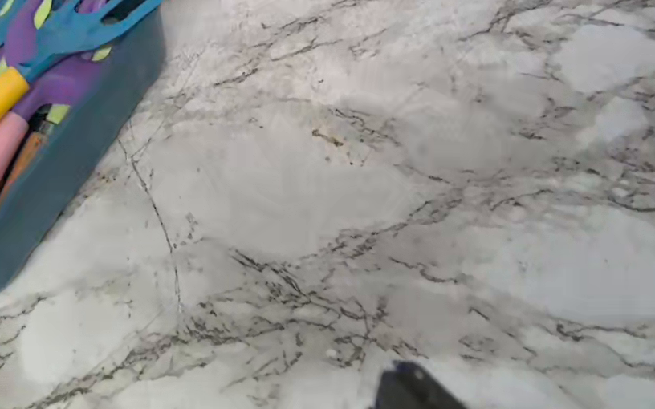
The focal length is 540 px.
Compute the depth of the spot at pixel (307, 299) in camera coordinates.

296 mm

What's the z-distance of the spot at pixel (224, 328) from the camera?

286 mm

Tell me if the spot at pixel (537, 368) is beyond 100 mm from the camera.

yes

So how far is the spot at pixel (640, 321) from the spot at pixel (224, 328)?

179 mm

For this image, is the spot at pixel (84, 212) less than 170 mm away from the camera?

no

